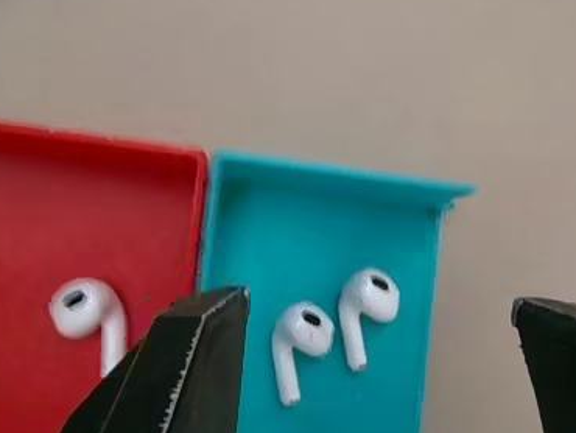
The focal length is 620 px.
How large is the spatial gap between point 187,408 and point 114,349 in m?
0.110

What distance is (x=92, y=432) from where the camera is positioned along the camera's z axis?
0.064 metres

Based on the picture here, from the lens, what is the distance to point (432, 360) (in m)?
0.183

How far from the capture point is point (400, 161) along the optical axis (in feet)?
0.638

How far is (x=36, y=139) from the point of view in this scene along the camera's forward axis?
6.47 inches

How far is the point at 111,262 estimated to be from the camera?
17.8 cm

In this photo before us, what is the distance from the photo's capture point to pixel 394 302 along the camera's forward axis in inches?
6.99

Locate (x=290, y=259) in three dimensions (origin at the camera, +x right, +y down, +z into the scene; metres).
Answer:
(0.001, 0.013, 0.183)

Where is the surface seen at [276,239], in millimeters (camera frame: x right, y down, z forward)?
(-3, 7, 183)

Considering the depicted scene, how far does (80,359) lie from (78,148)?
0.190 feet

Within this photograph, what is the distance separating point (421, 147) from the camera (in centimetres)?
19.6

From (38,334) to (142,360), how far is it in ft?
0.385

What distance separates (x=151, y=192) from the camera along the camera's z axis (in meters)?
0.181

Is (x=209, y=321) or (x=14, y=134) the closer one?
(x=209, y=321)

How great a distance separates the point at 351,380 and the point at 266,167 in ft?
0.220

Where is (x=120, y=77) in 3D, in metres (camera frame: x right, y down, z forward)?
(-0.048, -0.040, 0.190)

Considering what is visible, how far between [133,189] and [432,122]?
94 mm

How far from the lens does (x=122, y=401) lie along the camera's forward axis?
0.066 meters

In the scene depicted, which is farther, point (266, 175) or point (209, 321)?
point (266, 175)

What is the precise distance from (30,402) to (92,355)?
21 mm
